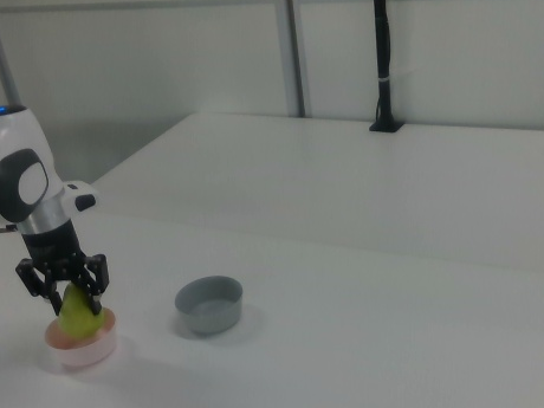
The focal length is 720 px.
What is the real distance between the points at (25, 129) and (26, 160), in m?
0.05
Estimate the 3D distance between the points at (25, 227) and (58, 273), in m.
0.11
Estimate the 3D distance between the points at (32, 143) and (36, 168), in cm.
4.7
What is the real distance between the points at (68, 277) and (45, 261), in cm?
5.1
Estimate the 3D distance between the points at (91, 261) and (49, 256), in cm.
6.7
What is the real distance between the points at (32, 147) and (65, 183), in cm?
11.8
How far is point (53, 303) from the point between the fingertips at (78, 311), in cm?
4.2
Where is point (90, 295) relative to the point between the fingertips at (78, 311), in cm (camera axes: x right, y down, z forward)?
3.0, -2.8, -4.0
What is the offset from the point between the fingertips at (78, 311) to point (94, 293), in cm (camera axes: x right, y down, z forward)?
3.5, -3.0, -3.7
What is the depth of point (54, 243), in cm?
107.4
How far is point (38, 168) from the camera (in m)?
0.97
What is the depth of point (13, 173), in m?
0.93
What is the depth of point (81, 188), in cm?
108.7
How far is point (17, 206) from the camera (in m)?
0.94
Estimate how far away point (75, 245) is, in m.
1.11
